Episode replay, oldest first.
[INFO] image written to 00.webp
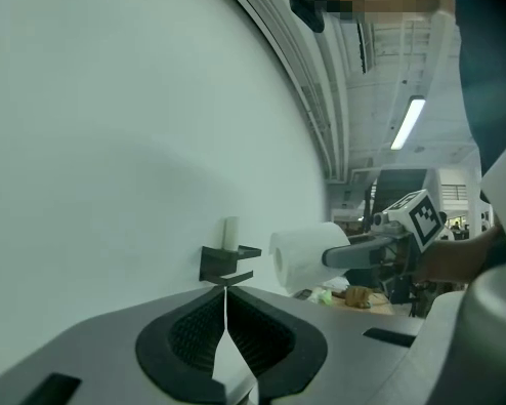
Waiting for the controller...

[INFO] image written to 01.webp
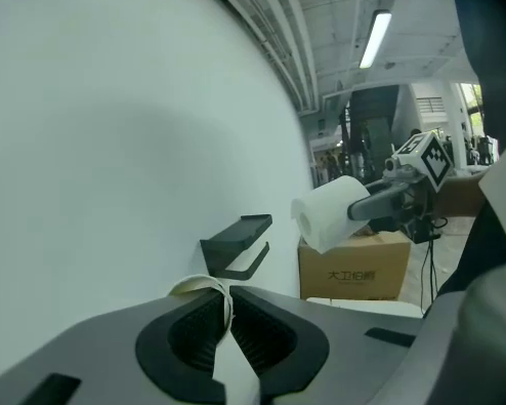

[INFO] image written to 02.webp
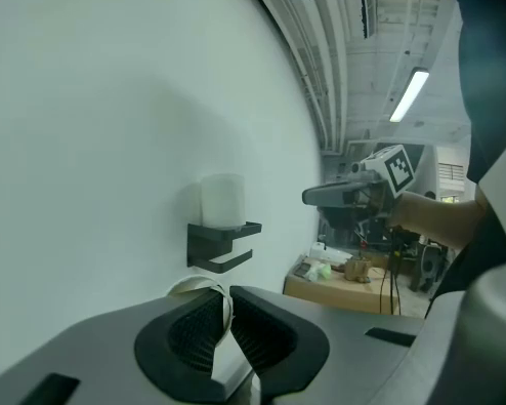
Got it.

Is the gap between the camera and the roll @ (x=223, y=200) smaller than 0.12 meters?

Nope.

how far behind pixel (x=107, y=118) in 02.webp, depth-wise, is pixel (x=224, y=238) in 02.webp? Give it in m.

Depth-wise, pixel (x=224, y=238) in 02.webp exceeds pixel (x=107, y=118) in 02.webp by 0.120 meters.

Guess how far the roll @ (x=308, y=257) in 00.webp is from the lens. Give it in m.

The roll @ (x=308, y=257) in 00.webp is at a depth of 0.209 meters.

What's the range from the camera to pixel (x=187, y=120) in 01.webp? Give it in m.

Relative to the camera, pixel (x=187, y=120) in 01.webp sits at a depth of 0.280 meters.

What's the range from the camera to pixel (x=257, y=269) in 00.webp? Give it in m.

Pixel (x=257, y=269) in 00.webp has a depth from the camera of 0.637 meters.

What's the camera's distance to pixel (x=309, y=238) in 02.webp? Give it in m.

Seen from the camera, pixel (x=309, y=238) in 02.webp lies at a depth of 2.249 meters.

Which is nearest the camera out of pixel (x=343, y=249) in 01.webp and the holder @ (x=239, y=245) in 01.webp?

Of pixel (x=343, y=249) in 01.webp and the holder @ (x=239, y=245) in 01.webp, the shallower in depth is the holder @ (x=239, y=245) in 01.webp.

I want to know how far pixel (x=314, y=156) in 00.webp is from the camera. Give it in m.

Pixel (x=314, y=156) in 00.webp is at a depth of 2.408 meters.

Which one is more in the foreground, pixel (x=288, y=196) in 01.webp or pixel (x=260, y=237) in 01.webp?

Comparing pixel (x=288, y=196) in 01.webp and pixel (x=260, y=237) in 01.webp, the smaller distance from the camera belongs to pixel (x=260, y=237) in 01.webp.

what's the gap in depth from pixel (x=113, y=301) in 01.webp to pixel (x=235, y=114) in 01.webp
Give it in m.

The difference in camera distance, pixel (x=235, y=114) in 01.webp minus pixel (x=113, y=301) in 01.webp, is 0.376 meters.

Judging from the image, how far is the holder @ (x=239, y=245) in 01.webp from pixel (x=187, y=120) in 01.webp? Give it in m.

The Euclidean distance from the holder @ (x=239, y=245) in 01.webp to pixel (x=187, y=120) in 01.webp measures 0.266 meters.

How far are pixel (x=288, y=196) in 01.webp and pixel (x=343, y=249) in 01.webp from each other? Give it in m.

The Euclidean distance from pixel (x=288, y=196) in 01.webp to pixel (x=343, y=249) in 01.webp measures 0.565 meters.

